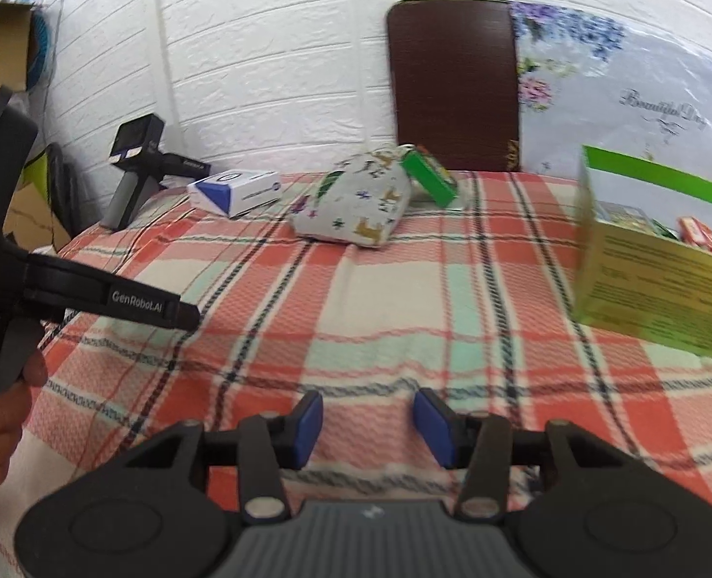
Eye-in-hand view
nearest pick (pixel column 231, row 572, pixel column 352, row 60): Pixel column 231, row 572.
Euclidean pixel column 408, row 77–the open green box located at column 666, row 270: 40.3cm.
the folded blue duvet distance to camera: Not visible.
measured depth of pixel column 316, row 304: 23.3cm.
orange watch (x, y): No orange watch visible.
